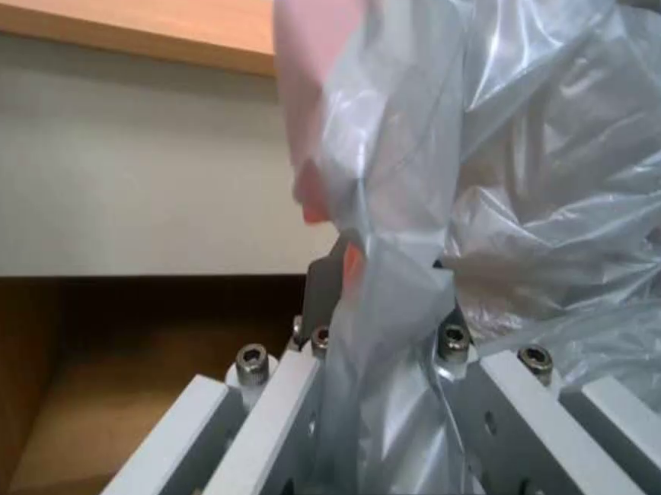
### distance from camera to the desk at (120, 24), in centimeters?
Somewhere near 23.0 centimeters.

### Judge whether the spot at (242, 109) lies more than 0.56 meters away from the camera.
no

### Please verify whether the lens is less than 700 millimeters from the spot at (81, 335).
yes

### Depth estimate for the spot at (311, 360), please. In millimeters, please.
Its depth is about 90 millimeters.

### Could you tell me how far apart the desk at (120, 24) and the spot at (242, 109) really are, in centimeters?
Somewhere around 8.8 centimeters.

